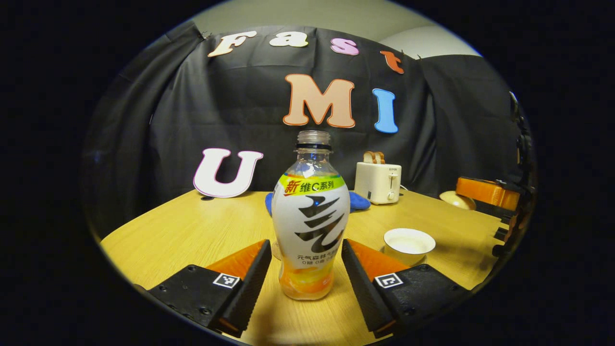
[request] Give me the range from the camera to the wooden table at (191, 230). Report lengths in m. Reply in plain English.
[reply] The distance between the lens and the wooden table at (191, 230) is 0.23 meters.
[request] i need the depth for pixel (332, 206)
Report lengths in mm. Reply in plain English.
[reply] Relative to the camera, pixel (332, 206) sits at a depth of 96 millimeters.
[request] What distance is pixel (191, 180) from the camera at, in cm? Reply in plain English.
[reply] Relative to the camera, pixel (191, 180) sits at a depth of 54 centimeters.
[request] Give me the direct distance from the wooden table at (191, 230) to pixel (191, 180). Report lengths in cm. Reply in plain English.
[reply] The segment joining the wooden table at (191, 230) and pixel (191, 180) has a length of 43 centimeters.
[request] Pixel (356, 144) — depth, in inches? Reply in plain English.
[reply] In this image, the depth of pixel (356, 144) is roughly 28 inches.
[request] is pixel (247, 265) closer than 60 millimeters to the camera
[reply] No
